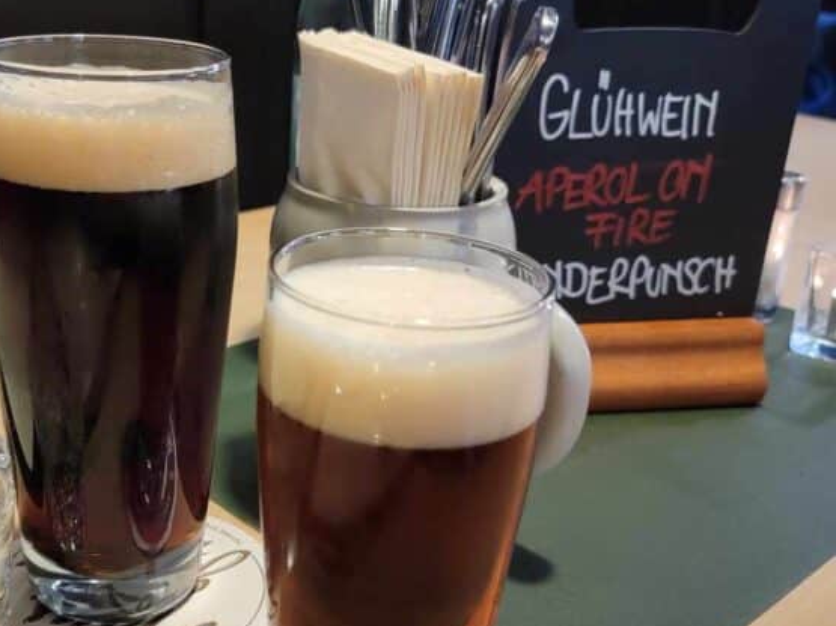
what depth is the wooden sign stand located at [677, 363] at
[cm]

65.1cm.

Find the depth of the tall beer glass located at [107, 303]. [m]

It's about 0.447m away.

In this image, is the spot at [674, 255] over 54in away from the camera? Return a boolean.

false

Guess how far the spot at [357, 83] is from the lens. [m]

The depth is 0.494m.

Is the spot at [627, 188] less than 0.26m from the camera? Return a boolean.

false

